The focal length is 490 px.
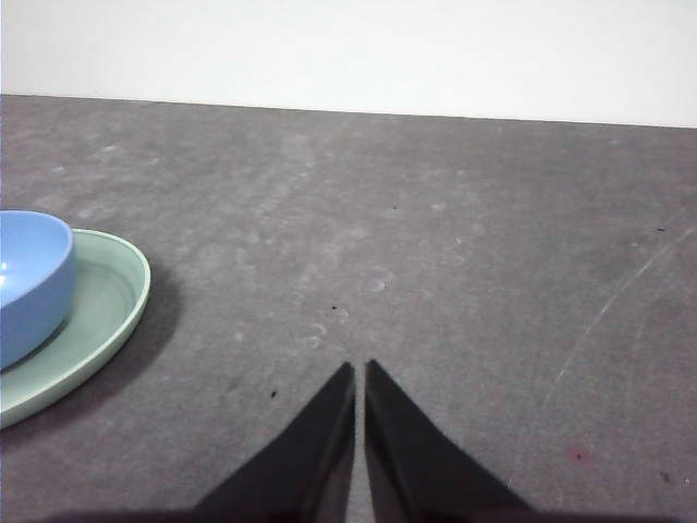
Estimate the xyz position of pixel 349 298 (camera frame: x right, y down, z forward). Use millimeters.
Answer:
(-6, 27, 346)

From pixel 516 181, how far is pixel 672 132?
0.900ft

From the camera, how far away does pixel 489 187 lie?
0.495 meters

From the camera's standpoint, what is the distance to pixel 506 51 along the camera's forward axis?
63.6cm

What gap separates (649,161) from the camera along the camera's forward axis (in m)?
0.543

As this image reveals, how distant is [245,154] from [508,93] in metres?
0.358

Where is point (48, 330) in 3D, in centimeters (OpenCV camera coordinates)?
(-17.7, 4.1, 28.3)

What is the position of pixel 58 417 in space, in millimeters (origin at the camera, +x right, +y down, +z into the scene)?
(-159, 84, 263)

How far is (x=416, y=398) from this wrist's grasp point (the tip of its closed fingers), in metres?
0.157

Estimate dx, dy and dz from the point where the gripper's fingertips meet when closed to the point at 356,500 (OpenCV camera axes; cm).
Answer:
(-0.1, 7.9, 9.8)

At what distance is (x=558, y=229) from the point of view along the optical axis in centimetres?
42.4

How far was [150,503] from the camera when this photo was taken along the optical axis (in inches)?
8.71

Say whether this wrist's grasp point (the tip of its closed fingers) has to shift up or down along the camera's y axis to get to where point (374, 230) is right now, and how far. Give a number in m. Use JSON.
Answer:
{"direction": "up", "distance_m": 0.056}

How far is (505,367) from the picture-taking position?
288mm

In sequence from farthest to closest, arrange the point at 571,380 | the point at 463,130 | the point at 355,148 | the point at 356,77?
the point at 356,77 > the point at 463,130 > the point at 355,148 > the point at 571,380

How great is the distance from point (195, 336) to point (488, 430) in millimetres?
186

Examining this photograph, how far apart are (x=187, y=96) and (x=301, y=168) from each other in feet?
1.072

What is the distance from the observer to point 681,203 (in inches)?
18.10

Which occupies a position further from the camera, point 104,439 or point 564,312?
point 564,312

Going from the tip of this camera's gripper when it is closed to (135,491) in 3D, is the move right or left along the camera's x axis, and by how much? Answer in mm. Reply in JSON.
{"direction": "left", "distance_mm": 103}

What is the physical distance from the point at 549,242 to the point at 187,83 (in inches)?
23.48

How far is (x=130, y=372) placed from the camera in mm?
290

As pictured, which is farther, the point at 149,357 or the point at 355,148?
the point at 355,148

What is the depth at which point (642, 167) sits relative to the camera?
20.92 inches

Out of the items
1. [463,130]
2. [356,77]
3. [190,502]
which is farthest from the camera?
[356,77]

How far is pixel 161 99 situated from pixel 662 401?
76.5 centimetres
